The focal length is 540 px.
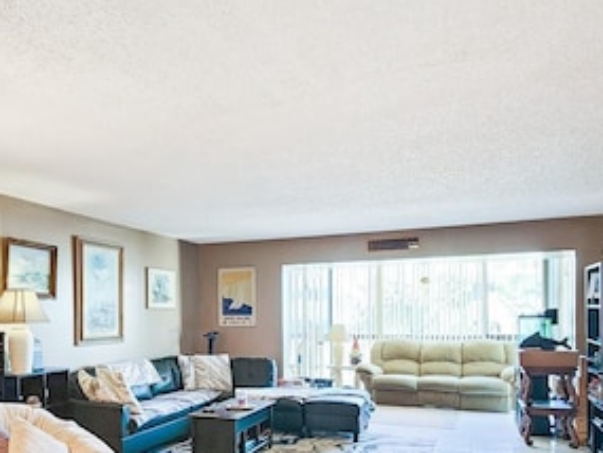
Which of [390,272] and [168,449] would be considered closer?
[168,449]

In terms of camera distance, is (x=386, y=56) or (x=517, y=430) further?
(x=517, y=430)

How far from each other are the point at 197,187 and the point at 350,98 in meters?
2.17

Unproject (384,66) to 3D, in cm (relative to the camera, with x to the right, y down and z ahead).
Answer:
(35, -69, 276)

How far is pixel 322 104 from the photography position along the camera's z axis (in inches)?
125

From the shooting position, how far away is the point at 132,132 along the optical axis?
11.2 ft

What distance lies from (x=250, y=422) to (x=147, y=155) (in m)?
2.61

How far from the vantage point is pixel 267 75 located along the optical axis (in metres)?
2.75

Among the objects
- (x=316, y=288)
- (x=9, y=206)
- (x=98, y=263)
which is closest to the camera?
(x=9, y=206)

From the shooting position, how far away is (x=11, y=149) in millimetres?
3601

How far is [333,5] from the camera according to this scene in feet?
7.25

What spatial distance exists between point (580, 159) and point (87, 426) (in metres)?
4.64

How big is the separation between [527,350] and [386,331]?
341 centimetres

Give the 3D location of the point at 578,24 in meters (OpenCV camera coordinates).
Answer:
(1.06, -0.75, 2.50)

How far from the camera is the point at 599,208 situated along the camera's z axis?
676 cm

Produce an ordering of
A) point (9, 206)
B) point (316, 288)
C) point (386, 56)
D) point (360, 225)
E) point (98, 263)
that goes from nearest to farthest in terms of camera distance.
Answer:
1. point (386, 56)
2. point (9, 206)
3. point (98, 263)
4. point (360, 225)
5. point (316, 288)

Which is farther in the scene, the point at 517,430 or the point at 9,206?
the point at 517,430

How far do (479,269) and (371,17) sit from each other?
739cm

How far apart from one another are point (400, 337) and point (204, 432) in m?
5.05

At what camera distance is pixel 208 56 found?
2517 mm

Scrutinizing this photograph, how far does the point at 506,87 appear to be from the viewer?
10.2 feet

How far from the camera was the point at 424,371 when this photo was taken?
8211 mm

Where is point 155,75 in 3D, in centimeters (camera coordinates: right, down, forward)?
(-72, -69, 267)
